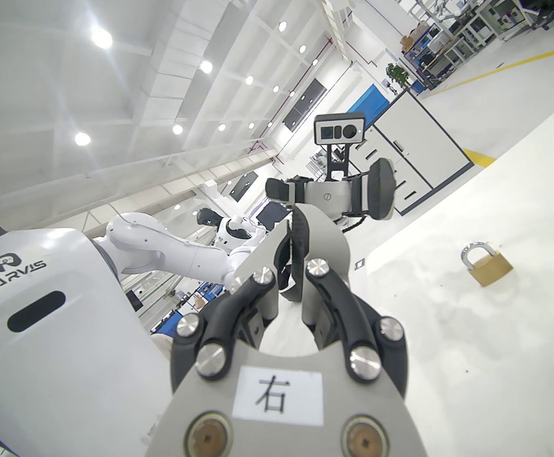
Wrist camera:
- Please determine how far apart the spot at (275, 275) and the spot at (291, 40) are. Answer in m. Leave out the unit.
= 5.80
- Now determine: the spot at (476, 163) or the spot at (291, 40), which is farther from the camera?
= spot at (291, 40)
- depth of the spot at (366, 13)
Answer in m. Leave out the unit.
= 3.89
